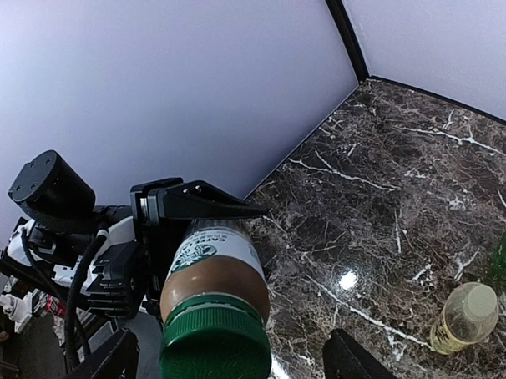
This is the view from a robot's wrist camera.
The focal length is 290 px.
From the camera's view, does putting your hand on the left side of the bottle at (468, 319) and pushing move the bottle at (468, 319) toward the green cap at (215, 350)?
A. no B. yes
A. no
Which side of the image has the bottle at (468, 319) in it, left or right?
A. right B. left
A. right
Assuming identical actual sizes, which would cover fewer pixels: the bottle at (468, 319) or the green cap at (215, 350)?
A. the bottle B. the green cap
A. the bottle
